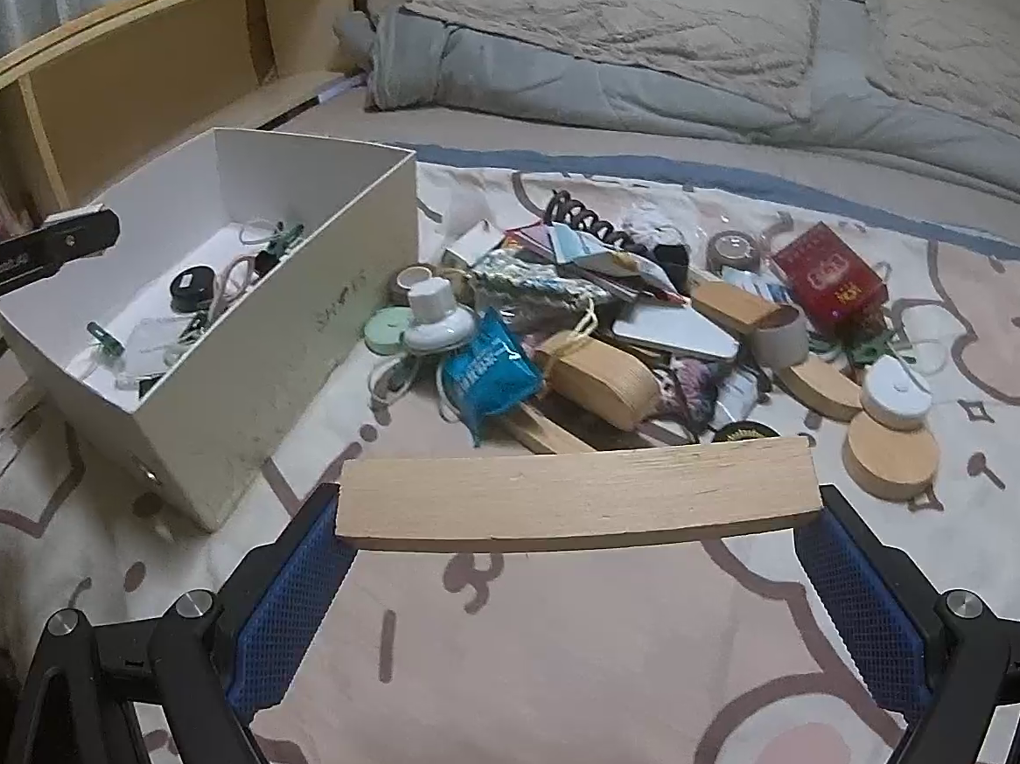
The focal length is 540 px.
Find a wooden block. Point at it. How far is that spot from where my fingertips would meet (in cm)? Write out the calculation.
Where the fingertips would meet: at (584, 486), depth ≈ 12.9 cm
Wooden block: at (606, 500), depth ≈ 9.8 cm
Ahead = object depth - fingertip depth = 9.8 - 12.9 = -3.1 cm
Right of the fingertips ≈ 0.4 cm
Down from the fingertips ≈ -0.6 cm
Total distance = sqrt(ahead^2 + right^2 + down^2) = sqrt((-3.1)^2 + 0.4^2 + (-0.6)^2) = 3.2 cm
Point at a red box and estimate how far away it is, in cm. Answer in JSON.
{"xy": [834, 287], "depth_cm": 37.3}
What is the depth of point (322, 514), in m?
0.094
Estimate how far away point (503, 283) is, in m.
0.334
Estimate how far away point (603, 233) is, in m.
0.417
